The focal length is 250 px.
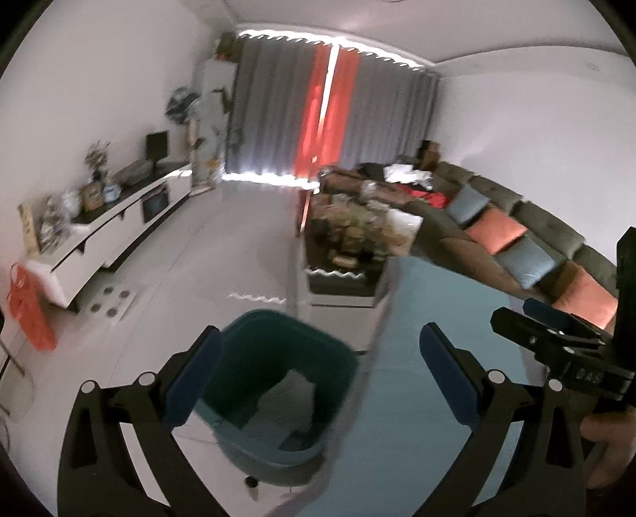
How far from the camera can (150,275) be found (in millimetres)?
1280

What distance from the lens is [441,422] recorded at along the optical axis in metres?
0.181

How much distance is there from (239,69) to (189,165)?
5.551 ft

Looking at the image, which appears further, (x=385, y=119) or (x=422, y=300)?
(x=385, y=119)

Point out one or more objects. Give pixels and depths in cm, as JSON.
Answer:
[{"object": "teal bin", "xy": [318, 346], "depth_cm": 32.9}]

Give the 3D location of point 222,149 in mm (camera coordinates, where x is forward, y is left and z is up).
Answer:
(2871, 1337, 1472)

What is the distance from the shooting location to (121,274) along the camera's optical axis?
1194 millimetres

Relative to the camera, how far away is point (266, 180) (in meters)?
3.503

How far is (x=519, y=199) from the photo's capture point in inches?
62.73

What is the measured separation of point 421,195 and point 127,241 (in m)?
2.782

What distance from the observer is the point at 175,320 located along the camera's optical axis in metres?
1.056

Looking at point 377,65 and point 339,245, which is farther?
point 377,65

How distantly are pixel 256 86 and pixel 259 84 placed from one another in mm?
57

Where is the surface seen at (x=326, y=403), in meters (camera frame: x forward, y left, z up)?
(0.341, -0.009, -0.231)

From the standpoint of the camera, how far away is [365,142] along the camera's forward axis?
334.3 cm

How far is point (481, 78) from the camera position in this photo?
6.578 feet

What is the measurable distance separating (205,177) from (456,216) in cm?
295.1

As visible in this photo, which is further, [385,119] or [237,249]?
[385,119]
